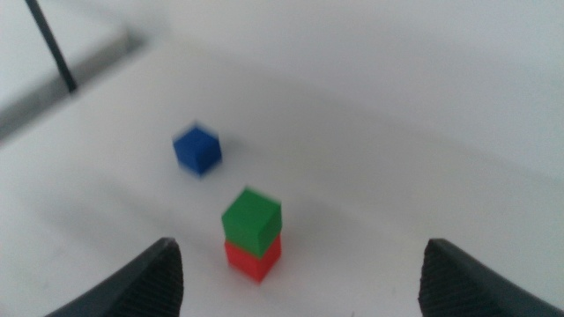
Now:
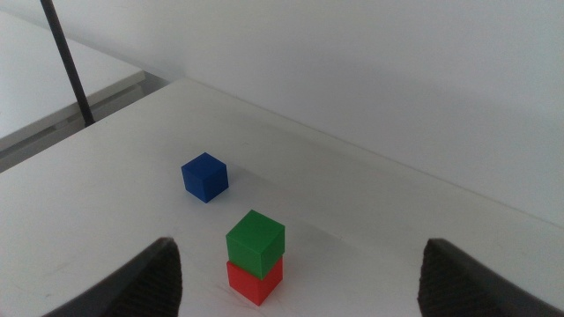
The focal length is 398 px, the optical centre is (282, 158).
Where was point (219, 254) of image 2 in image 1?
[216, 232]
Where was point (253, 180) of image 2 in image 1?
[247, 152]
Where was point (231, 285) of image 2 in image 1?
[230, 264]
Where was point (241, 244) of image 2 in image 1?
[236, 225]
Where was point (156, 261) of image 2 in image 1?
on the gripper
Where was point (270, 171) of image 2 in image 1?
[265, 141]
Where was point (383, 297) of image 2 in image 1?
[385, 268]
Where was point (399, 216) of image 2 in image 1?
[400, 183]
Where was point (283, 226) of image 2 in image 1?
[279, 203]
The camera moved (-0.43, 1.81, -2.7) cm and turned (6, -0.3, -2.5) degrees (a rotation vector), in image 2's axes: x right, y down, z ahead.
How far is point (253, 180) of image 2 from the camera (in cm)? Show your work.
In image 1: (247, 152)
Lens distortion: small
Corrected for the turn = (247, 152) rotated by (-6, 0.3, 2.5) degrees = (248, 192)
Disparity in y = 192 − 180 = 12 px
Pixels from centre = 192 − 158 = 34 px
Depth = (focal length × move down − pixels from centre × move ahead) / disparity = (398 × 1.81 − 34 × (-2.7)) / 12 = (720.38 − (-91.8)) / 12 = 812.18 / 12 = 67.7 cm
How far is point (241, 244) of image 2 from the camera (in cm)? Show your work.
In image 1: (236, 225)
Lens distortion: small
Corrected for the turn = (236, 225) rotated by (-6, 0.3, 2.5) degrees = (233, 267)
Disparity in y = 267 − 244 = 23 px
Pixels from centre = 267 − 158 = 109 px
Depth = (focal length × move down − pixels from centre × move ahead) / disparity = (398 × 1.81 − 109 × (-2.7)) / 23 = (720.38 − (-294.3)) / 23 = 1014.68 / 23 = 44.1 cm
